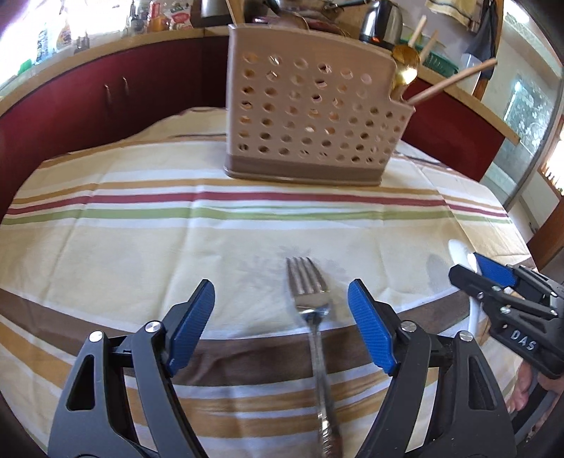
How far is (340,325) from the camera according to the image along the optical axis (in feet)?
0.41

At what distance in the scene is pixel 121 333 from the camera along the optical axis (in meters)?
0.10

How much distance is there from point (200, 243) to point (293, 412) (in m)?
0.13

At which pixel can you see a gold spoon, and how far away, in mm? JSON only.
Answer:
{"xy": [405, 63], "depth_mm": 150}

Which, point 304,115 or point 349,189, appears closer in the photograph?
point 304,115

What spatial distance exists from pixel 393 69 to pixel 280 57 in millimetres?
95

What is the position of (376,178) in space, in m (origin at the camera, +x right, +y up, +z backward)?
(0.110, 0.057, -0.233)

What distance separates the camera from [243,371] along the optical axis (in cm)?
10.1

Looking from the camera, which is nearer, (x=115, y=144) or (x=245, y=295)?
(x=245, y=295)

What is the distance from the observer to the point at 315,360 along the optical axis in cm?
11.1

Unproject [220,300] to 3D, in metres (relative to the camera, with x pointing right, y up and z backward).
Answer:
(-0.039, -0.046, -0.128)

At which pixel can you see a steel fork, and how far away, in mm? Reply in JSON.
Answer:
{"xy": [310, 299], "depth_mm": 131}

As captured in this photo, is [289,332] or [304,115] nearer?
[289,332]

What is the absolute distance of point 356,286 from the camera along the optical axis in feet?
0.34

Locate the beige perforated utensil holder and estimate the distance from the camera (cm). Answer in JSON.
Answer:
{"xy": [310, 116], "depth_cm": 16.5}

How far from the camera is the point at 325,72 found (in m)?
0.13

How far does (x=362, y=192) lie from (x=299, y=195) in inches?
2.89

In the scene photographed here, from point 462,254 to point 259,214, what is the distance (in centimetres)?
23.1

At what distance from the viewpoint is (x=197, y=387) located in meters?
0.09

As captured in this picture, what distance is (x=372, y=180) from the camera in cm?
23.4
